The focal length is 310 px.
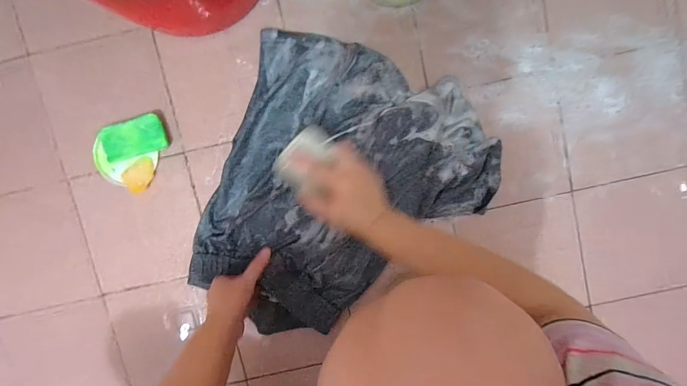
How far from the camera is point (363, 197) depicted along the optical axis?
407 mm

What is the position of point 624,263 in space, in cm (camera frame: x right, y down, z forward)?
(55.7, 14.0, 60.7)

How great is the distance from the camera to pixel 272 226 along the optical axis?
504 mm

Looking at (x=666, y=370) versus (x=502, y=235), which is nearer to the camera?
(x=502, y=235)

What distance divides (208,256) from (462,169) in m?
0.428

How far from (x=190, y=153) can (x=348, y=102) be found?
0.888 ft

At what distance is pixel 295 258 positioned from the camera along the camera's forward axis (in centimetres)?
48.5

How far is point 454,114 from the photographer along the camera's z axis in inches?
19.07

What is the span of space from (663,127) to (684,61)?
102 mm

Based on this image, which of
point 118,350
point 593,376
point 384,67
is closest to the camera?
point 593,376

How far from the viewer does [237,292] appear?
0.390 meters

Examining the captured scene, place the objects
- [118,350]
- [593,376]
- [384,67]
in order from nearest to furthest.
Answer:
[593,376] → [384,67] → [118,350]

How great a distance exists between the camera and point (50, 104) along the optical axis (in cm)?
49.5

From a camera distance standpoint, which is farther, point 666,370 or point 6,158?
point 666,370

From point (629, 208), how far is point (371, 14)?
1.970 ft

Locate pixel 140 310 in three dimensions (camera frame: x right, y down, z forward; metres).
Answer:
(-0.355, 0.207, 0.537)

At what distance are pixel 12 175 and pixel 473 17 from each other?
2.555 feet

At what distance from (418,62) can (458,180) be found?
0.199 m

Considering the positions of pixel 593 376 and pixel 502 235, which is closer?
pixel 593 376

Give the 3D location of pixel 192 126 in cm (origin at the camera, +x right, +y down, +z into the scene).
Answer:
(-24.7, -10.8, 50.1)

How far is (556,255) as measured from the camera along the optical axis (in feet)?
1.695

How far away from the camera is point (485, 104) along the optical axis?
0.495m

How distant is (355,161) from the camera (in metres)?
0.422
